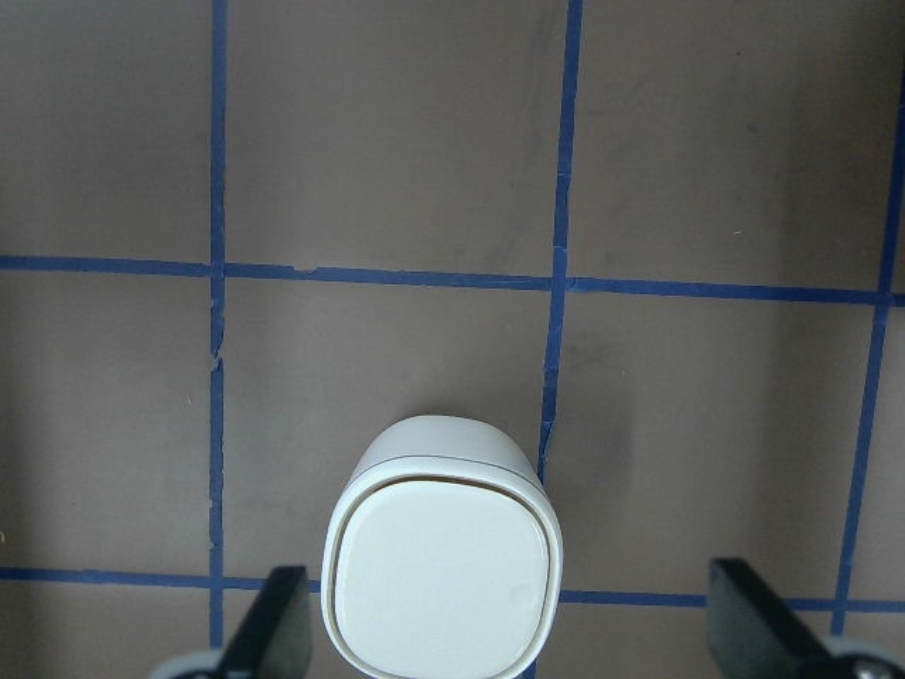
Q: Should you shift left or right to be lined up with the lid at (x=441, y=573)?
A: left
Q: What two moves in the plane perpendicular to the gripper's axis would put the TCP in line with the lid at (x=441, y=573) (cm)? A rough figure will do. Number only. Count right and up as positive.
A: -2, -8
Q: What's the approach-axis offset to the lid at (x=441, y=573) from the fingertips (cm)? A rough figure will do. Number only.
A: 18
